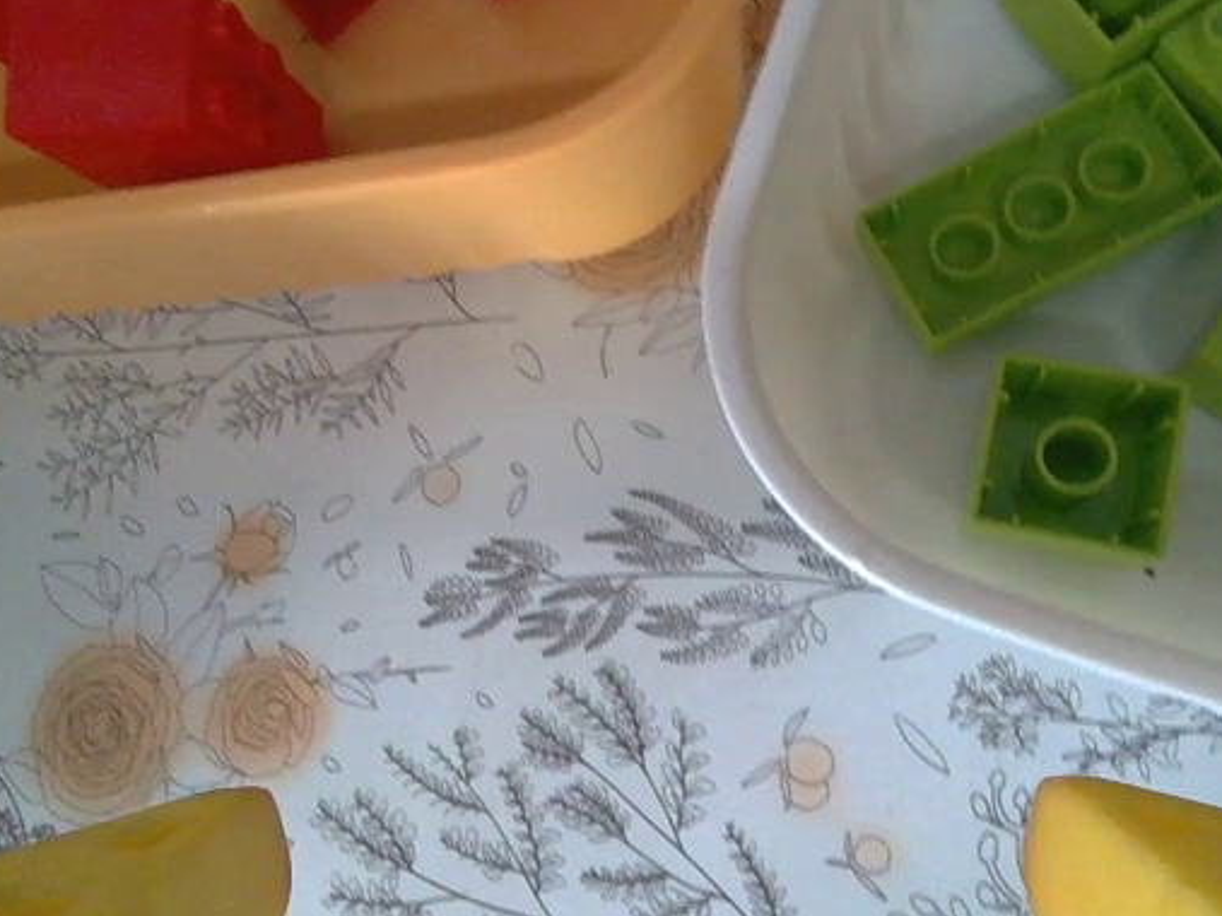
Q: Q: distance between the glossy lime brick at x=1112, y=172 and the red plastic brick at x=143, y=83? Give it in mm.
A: 189
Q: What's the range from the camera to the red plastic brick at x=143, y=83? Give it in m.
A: 0.180
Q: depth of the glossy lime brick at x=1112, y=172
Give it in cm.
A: 18.1
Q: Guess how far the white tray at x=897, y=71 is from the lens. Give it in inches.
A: 7.8
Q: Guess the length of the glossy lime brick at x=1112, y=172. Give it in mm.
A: 63
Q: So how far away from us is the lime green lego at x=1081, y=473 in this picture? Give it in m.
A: 0.165
